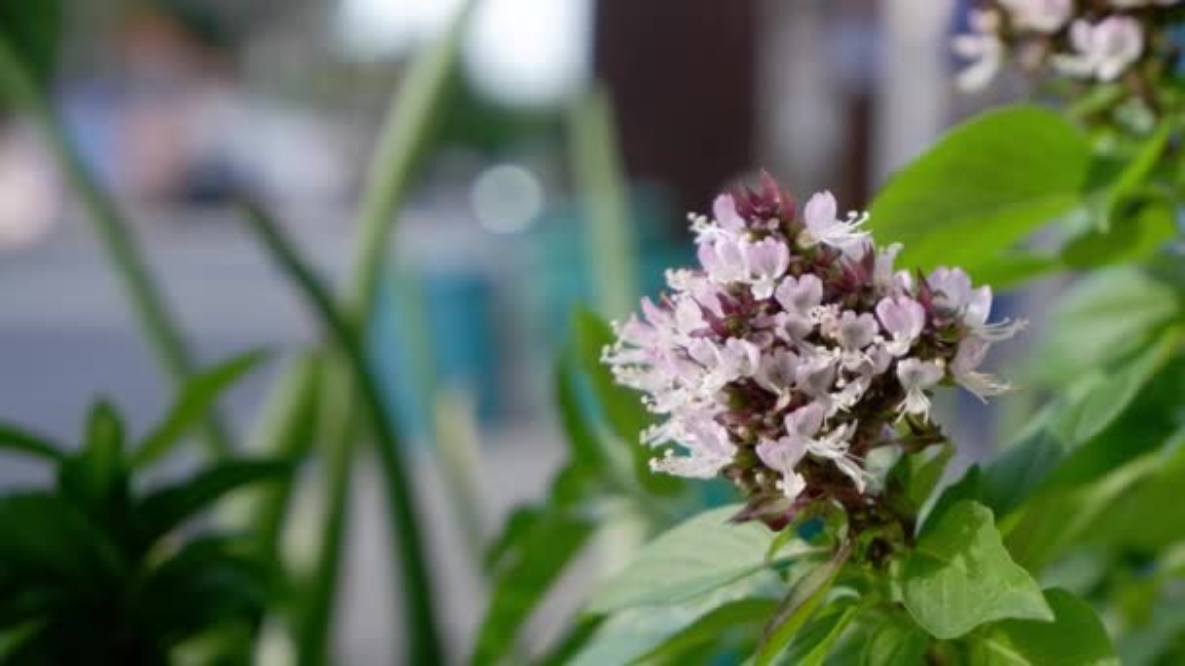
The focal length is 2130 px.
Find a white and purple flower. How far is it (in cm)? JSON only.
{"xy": [796, 349], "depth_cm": 24.6}
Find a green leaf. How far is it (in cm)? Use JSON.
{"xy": [983, 187], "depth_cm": 30.0}
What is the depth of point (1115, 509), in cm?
31.0
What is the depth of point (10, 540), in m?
0.320
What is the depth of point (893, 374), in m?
0.249
